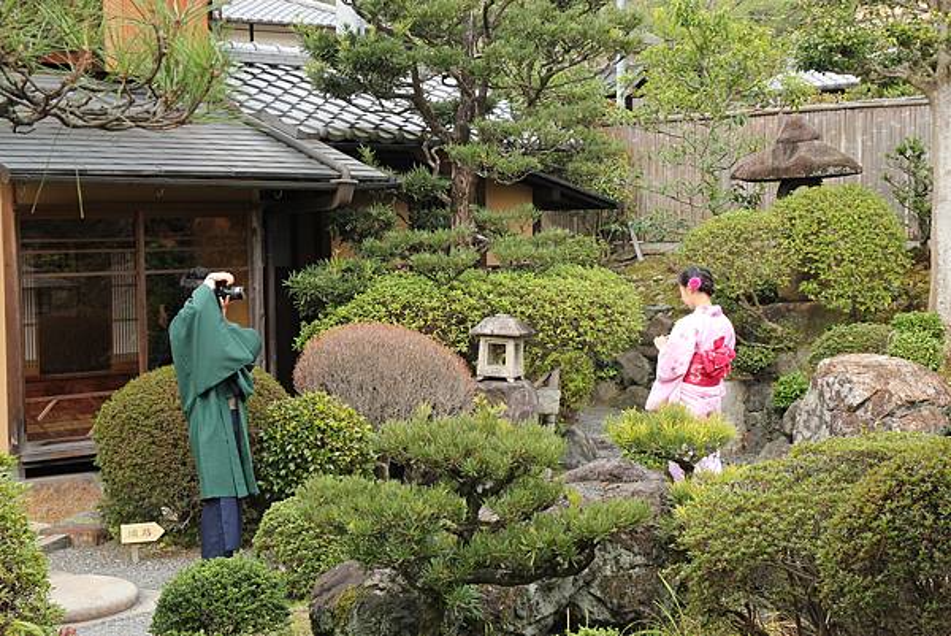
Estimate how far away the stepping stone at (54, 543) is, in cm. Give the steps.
Endpoints: (38, 545), (71, 539)
Real span ≈ 24.9 cm
Span in pixels = √((71 − 38)² + (545 − 539)²) = 34 px
Focal length ≈ 1260 px
Depth = focal length × real span ÷ span in pixels = 1260 × 24.9 ÷ 34 = 922.8 cm
